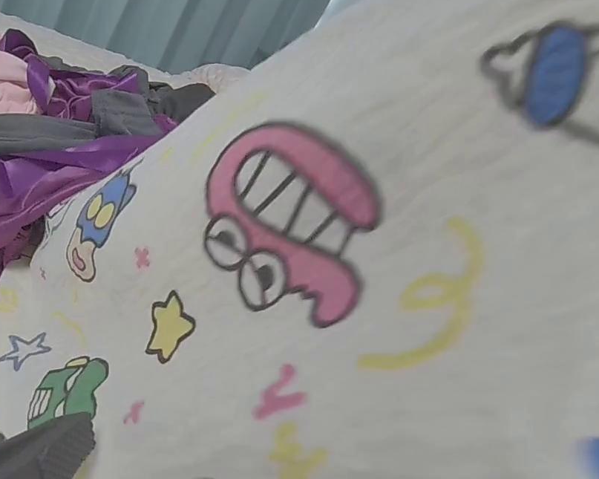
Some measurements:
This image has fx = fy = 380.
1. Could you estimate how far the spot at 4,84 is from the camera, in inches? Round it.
10 inches
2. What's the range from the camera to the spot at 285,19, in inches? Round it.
58 inches
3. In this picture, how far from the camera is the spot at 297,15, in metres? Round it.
1.47 metres
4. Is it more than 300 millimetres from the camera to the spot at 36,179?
Nope
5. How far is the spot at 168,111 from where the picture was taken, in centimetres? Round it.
35 centimetres
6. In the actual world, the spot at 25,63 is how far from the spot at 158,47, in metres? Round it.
1.22 metres
